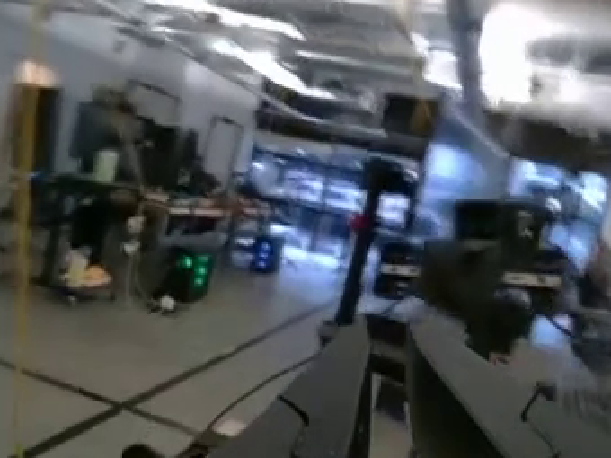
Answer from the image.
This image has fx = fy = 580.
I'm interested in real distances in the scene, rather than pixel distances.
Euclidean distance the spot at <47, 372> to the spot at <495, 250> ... 3.13 m
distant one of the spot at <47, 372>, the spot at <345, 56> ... the spot at <345, 56>
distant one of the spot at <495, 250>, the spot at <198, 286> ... the spot at <198, 286>
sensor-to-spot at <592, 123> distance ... 4.60 m
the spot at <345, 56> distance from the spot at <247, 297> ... 2.36 m
